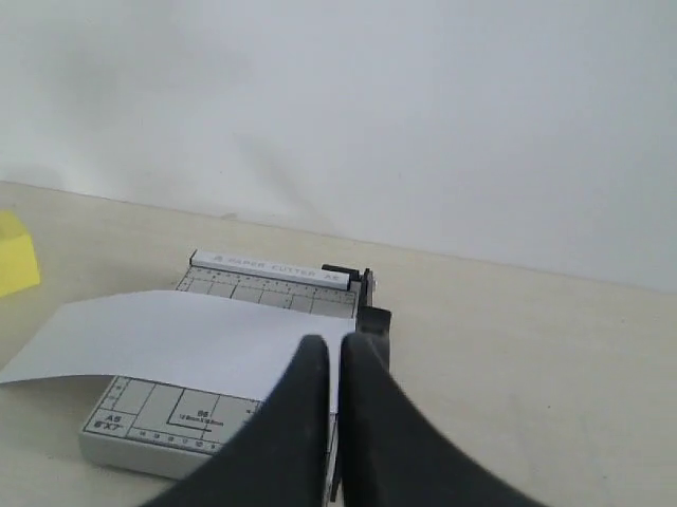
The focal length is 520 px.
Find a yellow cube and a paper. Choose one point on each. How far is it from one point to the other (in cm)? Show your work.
Yellow cube: at (19, 271), depth ~ 50.1 cm
Paper: at (203, 342), depth ~ 42.6 cm
Difference across the image ~ 20.0 cm
Depth difference = 50.1 - 42.6 = 7.5 cm
Distance = sqrt(difference across the image**2 + depth difference**2) = sqrt(20.0**2 + 7.5**2) = 21.4 cm
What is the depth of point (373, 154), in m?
0.578
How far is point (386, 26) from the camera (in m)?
0.504
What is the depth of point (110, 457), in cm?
35.4
